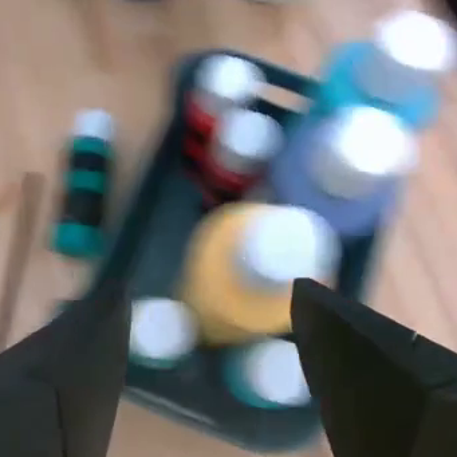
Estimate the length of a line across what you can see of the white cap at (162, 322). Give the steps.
Actual size ≈ 2.6 cm
Edges: (162, 299), (162, 358)
Size in pixels = 358 - 299 = 59 px
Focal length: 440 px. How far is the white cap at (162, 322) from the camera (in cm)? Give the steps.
Depth = focal length * actual size / size in pixels = 440 * 2.6 / 59 = 19.4 cm
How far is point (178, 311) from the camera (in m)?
0.20
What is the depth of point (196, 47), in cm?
35.3
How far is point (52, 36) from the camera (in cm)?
34.5
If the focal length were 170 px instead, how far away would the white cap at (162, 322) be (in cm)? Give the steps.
Depth = focal length * actual size / size in pixels = 170 * 2.6 / 59 = 7.5 cm
